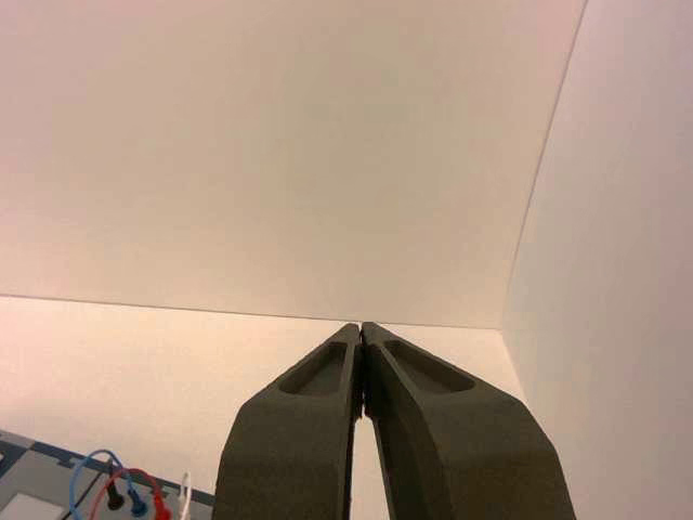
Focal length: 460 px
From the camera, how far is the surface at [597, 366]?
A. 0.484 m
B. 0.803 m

A. 0.484 m

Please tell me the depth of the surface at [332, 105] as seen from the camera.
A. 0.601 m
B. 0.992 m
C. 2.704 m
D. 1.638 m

A. 0.601 m

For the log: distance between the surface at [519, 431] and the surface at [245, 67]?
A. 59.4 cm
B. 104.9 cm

A. 59.4 cm

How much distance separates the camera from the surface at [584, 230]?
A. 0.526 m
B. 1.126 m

A. 0.526 m

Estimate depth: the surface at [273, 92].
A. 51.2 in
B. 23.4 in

B. 23.4 in

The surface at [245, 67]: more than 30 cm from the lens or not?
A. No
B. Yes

B. Yes

